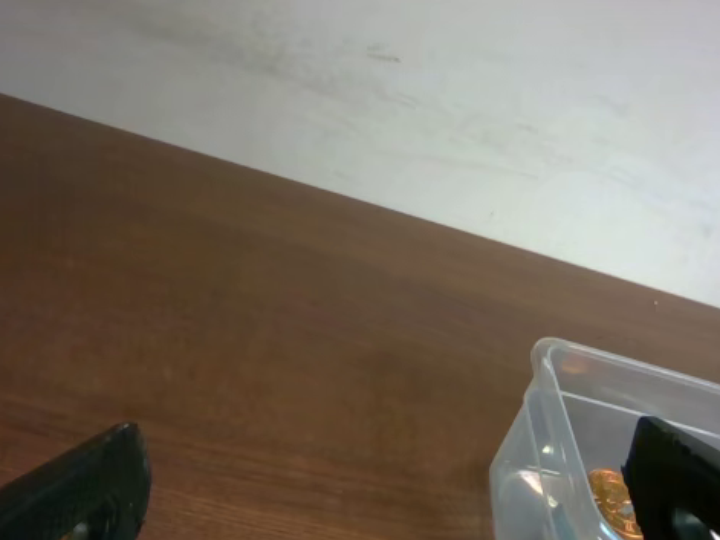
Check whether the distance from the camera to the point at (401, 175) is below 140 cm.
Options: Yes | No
Yes
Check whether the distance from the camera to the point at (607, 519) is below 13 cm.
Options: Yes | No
No
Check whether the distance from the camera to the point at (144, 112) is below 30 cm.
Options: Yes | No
No
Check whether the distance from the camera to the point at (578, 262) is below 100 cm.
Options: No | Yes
Yes
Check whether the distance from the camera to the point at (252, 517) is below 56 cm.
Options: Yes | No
Yes
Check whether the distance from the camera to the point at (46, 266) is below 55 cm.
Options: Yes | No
Yes
